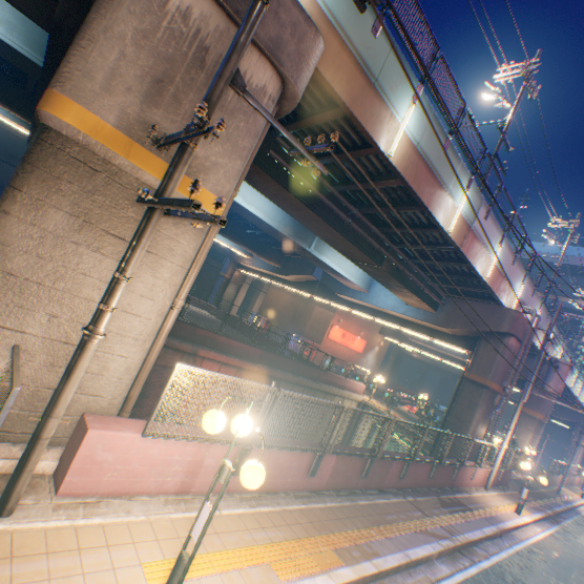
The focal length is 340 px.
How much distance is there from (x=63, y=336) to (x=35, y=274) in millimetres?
1103

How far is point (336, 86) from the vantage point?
8.59 meters

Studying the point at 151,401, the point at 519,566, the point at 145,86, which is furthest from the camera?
the point at 151,401

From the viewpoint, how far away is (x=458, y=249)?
585 inches

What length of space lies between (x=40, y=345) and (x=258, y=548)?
4.79 m

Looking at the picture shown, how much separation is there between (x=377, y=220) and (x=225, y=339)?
33.2ft

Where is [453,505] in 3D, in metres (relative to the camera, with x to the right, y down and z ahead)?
(5.66, 7.53, 12.31)

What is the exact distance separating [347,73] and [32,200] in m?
7.89

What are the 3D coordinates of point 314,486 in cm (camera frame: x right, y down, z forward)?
(53, 470, 827)

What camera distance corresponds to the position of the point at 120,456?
494 cm

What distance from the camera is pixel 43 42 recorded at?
11167mm

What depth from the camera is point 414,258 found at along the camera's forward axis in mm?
18208

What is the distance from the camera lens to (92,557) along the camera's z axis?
13.1ft

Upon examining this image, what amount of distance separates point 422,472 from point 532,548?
477cm

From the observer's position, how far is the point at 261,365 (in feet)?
66.6

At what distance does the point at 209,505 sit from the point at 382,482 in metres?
8.13

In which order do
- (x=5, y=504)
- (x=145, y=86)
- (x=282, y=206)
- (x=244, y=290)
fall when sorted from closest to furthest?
1. (x=5, y=504)
2. (x=145, y=86)
3. (x=282, y=206)
4. (x=244, y=290)

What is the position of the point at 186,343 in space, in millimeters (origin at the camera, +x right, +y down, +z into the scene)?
(-5303, 2573, 16652)

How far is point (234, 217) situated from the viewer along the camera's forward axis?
2904 centimetres

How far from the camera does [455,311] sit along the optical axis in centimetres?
2129

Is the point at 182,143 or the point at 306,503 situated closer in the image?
the point at 182,143

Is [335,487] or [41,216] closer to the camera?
[41,216]

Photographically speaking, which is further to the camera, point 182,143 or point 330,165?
point 330,165
